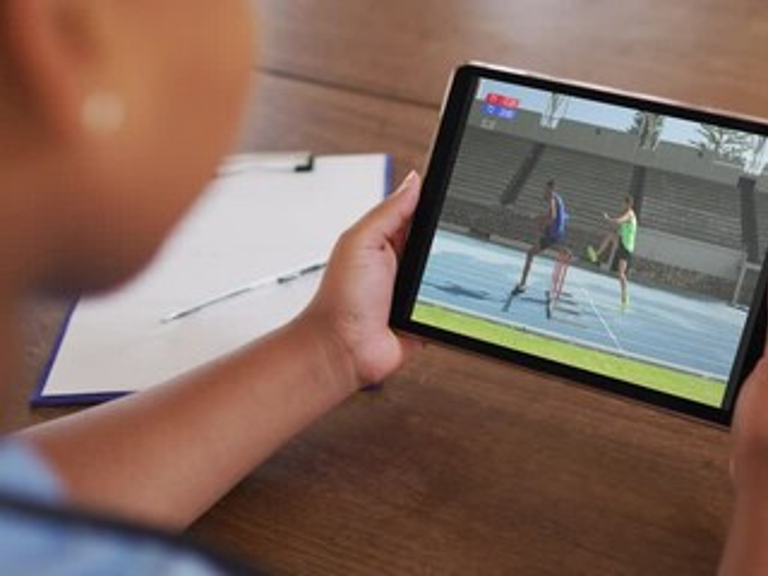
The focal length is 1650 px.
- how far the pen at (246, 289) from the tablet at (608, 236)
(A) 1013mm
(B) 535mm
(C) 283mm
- C
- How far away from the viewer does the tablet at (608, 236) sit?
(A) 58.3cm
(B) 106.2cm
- B
